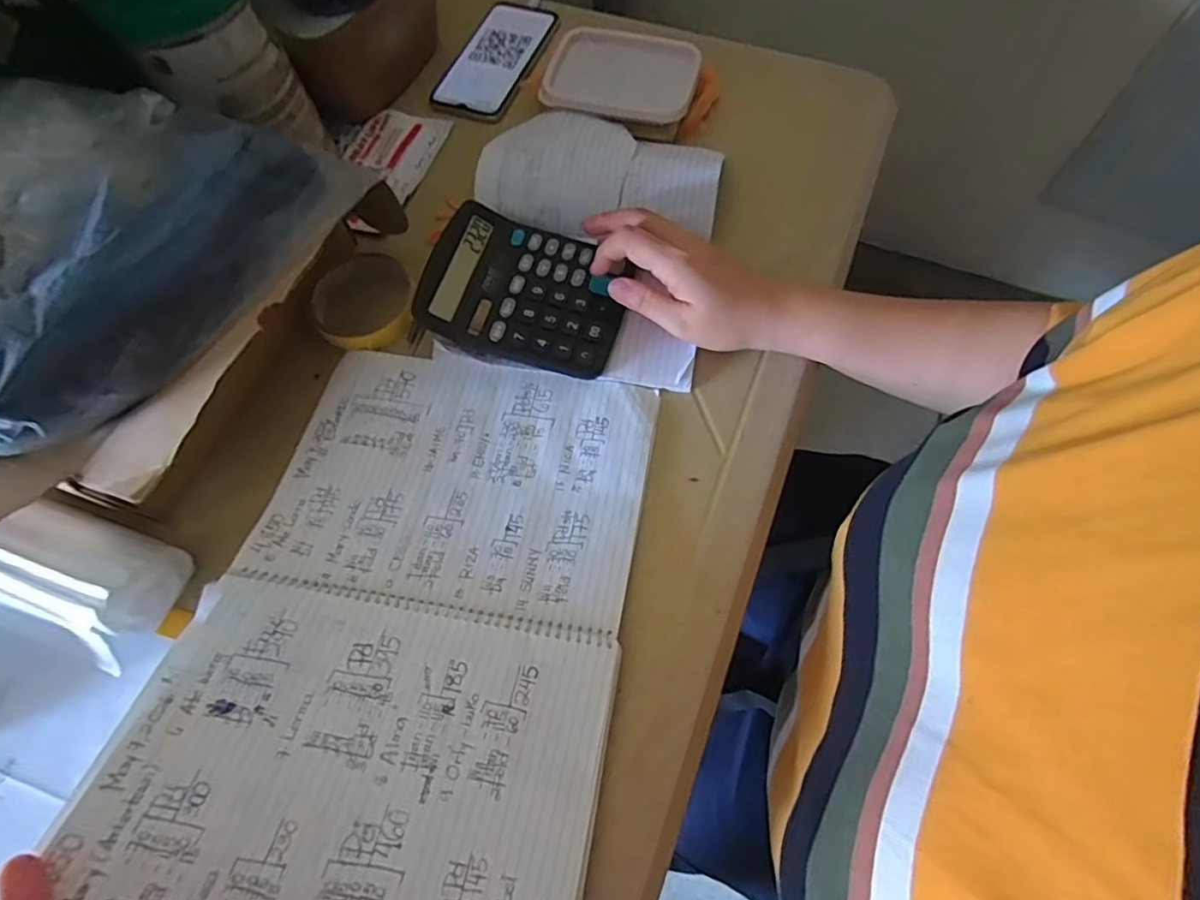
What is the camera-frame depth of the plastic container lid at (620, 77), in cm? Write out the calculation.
Edges: (547, 63), (695, 88)
Actual size parallel to the image plane: about 13.3 cm
Size in the image = sqrt((695 - 547)^2 + (88 - 63)^2) = 150 px
Focal length: about 600 px
Depth = focal length * actual size / size in the image = 600 * 13.3 / 150 = 53.2 cm
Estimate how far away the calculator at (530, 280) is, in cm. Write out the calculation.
Edges: (426, 260), (620, 329)
Actual size parallel to the image plane: about 15.6 cm
Size in the image = sqrt((620 - 426)^2 + (329 - 260)^2) = 206 px
Depth = focal length * actual size / size in the image = 600 * 15.6 / 206 = 45.4 cm
